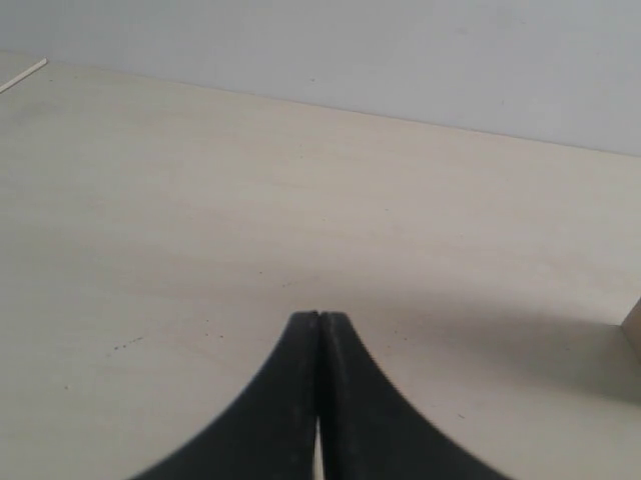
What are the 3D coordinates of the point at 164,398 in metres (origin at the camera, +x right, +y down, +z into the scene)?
(-0.090, 0.106, 0.290)

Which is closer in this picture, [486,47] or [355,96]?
[486,47]

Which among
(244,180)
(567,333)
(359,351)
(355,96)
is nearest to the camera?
(359,351)

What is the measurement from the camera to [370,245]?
435mm

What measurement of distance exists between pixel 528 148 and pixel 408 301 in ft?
1.223

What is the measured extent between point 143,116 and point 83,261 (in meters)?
0.251

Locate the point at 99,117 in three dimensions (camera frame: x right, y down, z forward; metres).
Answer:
(-0.244, -0.112, 0.554)

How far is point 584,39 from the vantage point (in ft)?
1.950

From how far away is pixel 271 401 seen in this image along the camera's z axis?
78 millimetres

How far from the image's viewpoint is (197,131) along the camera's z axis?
560 mm

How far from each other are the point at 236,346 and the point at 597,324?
284 mm

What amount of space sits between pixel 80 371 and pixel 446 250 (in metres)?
0.304

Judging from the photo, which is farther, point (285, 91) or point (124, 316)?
point (285, 91)

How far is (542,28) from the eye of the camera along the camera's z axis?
591 millimetres

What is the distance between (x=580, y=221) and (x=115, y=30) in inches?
23.38

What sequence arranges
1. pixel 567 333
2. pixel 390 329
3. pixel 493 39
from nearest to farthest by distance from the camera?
1. pixel 390 329
2. pixel 567 333
3. pixel 493 39

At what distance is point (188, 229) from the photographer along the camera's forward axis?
0.418 m

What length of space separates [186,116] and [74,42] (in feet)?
0.661

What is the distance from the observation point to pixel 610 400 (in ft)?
1.103

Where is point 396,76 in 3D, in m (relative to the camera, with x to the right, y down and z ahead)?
(0.100, -0.183, 0.638)

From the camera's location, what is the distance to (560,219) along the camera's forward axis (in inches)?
20.44

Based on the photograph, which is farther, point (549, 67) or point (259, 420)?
point (549, 67)

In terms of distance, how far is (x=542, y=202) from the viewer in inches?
21.38
